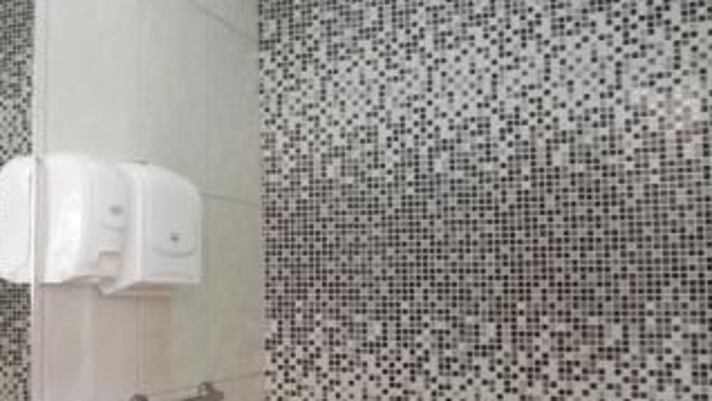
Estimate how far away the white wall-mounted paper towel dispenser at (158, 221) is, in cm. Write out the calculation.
Endpoints: (150, 164), (150, 290)
Real span ~ 29.3 cm
Span in pixels = 290 - 164 = 126 px
Focal length ~ 700 px
Distance from the camera = focal length * real span / span in pixels = 700 * 29.3 / 126 = 162.8 cm
